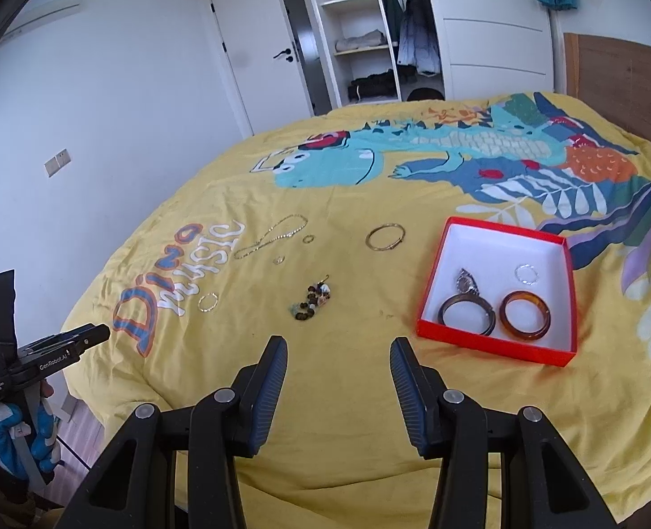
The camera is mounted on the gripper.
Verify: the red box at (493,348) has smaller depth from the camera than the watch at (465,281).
yes

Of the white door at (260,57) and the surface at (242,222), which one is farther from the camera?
the white door at (260,57)

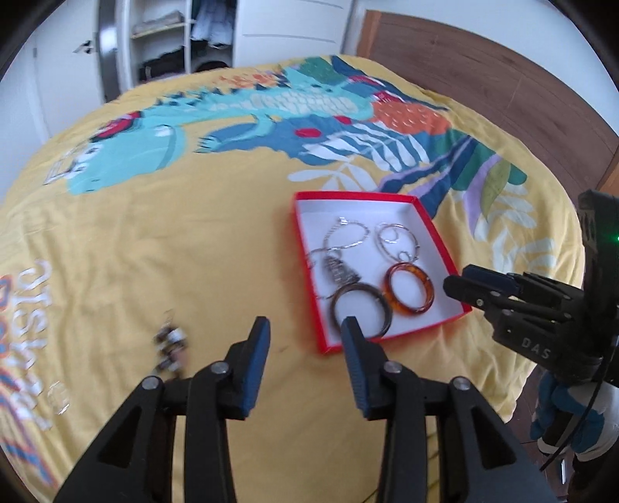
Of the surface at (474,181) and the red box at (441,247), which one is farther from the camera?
the surface at (474,181)

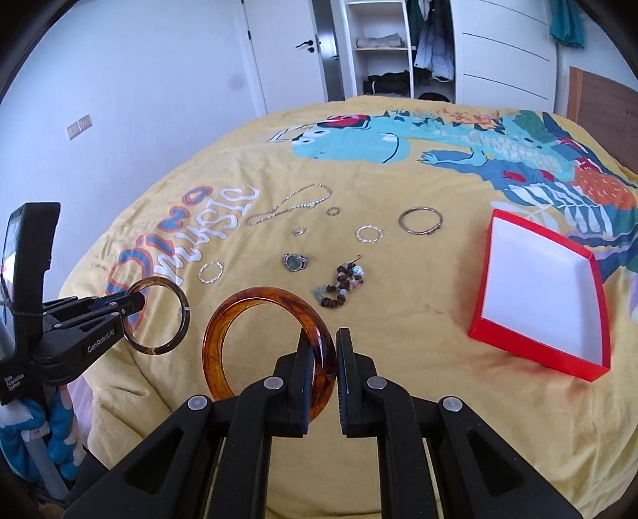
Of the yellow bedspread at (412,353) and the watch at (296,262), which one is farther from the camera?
the watch

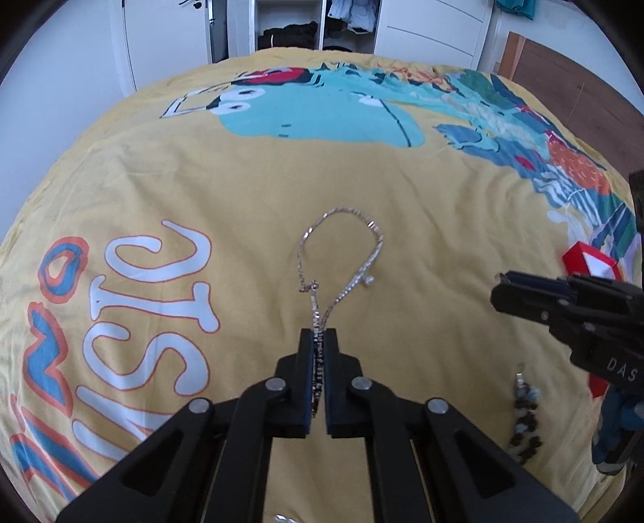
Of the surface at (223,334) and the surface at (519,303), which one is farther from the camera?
the surface at (223,334)

